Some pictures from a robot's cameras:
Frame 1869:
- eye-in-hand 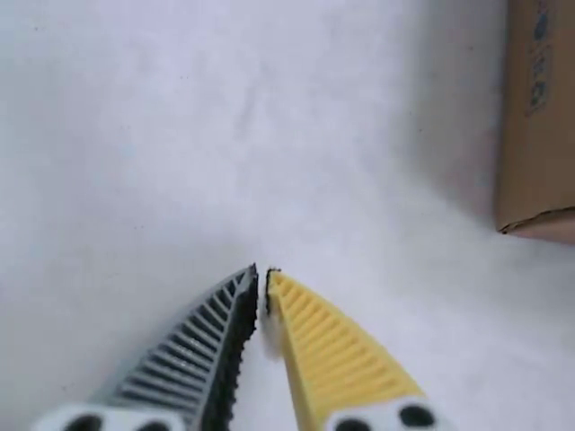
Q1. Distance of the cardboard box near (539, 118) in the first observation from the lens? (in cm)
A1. Approximately 12.7 centimetres

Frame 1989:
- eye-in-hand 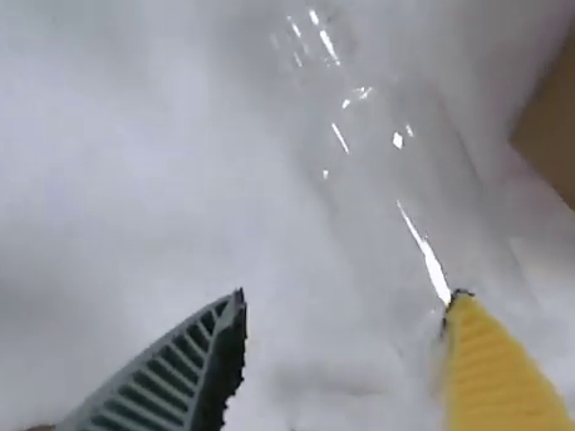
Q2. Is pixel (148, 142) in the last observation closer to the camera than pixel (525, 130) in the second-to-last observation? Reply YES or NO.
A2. NO

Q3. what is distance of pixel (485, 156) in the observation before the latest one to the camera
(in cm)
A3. Approximately 15.2 centimetres

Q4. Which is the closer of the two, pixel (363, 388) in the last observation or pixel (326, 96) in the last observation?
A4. Pixel (326, 96) in the last observation

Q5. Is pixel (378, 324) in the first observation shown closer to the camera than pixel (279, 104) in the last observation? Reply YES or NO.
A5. YES

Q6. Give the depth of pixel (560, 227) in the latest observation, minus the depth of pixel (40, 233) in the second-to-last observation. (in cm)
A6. 3.4 centimetres

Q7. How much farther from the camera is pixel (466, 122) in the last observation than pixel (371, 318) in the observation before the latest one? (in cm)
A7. 2.5 centimetres

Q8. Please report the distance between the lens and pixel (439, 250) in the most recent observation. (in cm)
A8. Approximately 18.4 centimetres

